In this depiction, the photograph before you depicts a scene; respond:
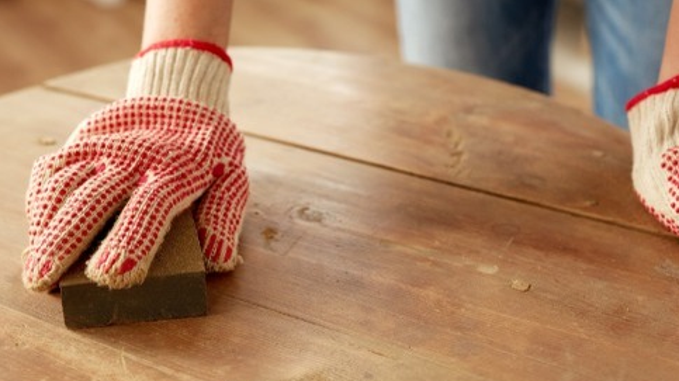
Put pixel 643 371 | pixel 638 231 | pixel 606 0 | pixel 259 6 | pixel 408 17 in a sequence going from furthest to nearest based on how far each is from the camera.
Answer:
1. pixel 259 6
2. pixel 408 17
3. pixel 606 0
4. pixel 638 231
5. pixel 643 371

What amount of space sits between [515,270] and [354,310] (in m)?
0.12

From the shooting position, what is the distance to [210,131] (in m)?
0.74

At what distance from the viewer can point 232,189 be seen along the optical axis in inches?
29.2

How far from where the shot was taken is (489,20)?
113 centimetres

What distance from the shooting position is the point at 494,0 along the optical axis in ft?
3.67

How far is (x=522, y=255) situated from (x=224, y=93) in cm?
26

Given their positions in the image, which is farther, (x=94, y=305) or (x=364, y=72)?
(x=364, y=72)

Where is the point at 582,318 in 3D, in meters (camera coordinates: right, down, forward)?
(0.16, 0.08, 0.68)

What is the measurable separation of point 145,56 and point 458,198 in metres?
0.27

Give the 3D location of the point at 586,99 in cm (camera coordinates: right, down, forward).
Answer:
(53, -20, 227)

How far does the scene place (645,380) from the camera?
0.63 m

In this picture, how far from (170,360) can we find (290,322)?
8cm

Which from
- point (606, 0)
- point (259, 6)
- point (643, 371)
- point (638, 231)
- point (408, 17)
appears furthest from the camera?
point (259, 6)

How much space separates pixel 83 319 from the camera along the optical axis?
2.16 ft

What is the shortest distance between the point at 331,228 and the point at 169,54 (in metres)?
0.18

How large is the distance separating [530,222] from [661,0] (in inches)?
11.1

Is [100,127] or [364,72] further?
[364,72]

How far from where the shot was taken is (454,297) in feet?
2.29

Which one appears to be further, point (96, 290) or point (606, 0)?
point (606, 0)

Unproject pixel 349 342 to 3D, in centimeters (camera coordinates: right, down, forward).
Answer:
(1, 10, 65)

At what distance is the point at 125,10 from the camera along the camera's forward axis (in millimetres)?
2758

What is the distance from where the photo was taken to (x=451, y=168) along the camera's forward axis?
856 millimetres
